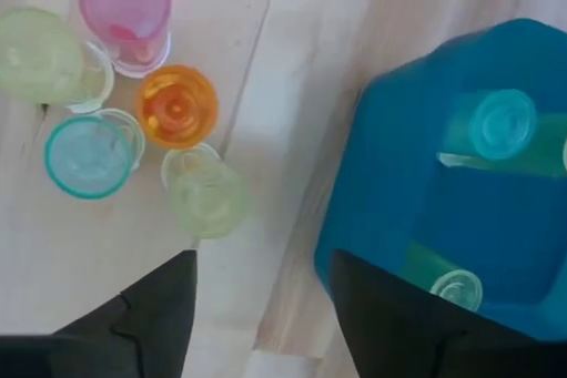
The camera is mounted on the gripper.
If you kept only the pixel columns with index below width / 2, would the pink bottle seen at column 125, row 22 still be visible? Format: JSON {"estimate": "yes"}
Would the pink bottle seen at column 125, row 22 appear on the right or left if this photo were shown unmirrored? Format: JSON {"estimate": "left"}
